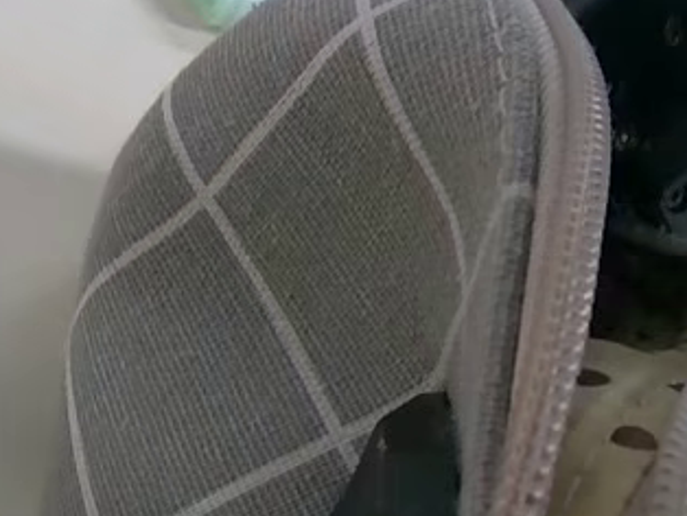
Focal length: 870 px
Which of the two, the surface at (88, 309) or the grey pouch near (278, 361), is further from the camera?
The surface at (88, 309) sits farther back.

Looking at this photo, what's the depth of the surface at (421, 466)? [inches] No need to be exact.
3 inches or so.

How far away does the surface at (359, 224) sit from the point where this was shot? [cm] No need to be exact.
I'd say 11 centimetres.

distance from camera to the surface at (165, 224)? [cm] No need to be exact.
Somewhere near 13 centimetres.

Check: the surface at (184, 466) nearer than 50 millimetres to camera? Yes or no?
No.

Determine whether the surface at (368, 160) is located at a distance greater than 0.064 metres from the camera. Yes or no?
Yes.

